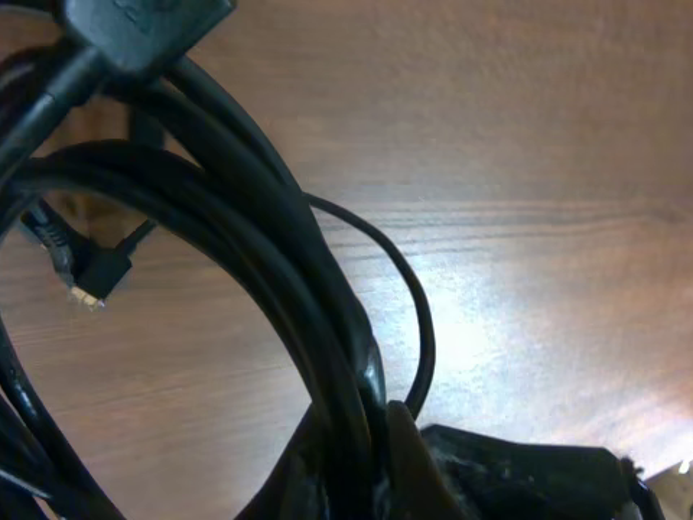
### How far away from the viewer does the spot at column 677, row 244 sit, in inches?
Maybe 17.3 in.

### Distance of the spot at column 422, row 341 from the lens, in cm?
About 32.9 cm from the camera.

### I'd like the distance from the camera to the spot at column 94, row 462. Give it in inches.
Looks like 10.6 in.

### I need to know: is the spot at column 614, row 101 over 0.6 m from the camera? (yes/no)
no

